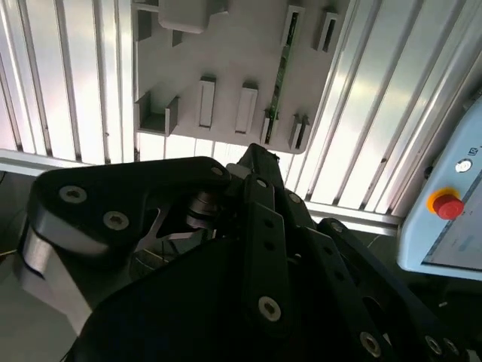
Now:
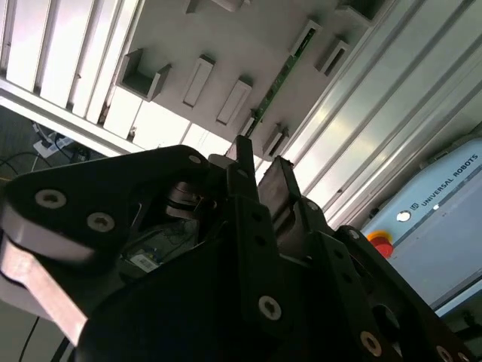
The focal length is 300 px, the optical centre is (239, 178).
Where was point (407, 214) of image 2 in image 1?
[467, 162]
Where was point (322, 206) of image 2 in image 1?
[370, 181]
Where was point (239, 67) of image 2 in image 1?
[239, 76]
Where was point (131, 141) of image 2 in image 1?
hidden
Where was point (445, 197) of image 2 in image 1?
out of view
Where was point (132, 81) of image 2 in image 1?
[148, 123]
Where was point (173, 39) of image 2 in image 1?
[172, 73]
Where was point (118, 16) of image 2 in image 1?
[121, 71]
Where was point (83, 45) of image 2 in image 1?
[101, 107]
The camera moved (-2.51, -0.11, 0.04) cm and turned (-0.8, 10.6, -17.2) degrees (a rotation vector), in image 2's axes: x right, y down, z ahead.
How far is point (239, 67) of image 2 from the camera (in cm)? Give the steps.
Match in image 1: (239, 76)
Lens distortion: small
Without the rotation = (239, 76) rotated by (0.8, -10.6, 17.2) degrees = (215, 67)
Disparity in x = 215 − 239 = -24 px
Pixels from centre = 215 − 239 = -24 px
Depth = (focal length × move right − pixels from centre × move ahead) ÷ disparity = (300 × (-2.51) − (-24) × 0.04) ÷ (-24) = (-753 − (-0.96)) ÷ (-24) = -752.04 ÷ (-24) = 31.3 cm
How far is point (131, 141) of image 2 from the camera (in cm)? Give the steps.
Match in image 1: hidden, so can't triangulate
Estimated depth ≈ 38.6 cm
